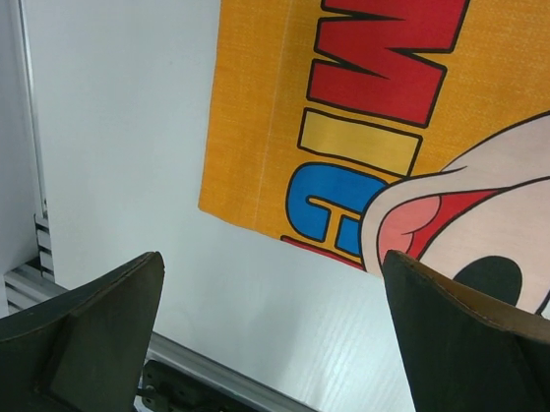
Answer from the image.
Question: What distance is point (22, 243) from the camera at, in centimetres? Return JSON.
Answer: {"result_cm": 46.0}

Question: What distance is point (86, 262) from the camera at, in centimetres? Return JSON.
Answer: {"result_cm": 38.5}

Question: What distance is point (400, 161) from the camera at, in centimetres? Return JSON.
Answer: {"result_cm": 23.4}

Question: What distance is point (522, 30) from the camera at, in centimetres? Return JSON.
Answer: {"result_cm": 18.8}

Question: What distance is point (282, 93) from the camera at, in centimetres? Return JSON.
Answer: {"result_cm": 24.5}

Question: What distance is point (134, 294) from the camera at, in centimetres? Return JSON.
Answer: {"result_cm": 11.9}

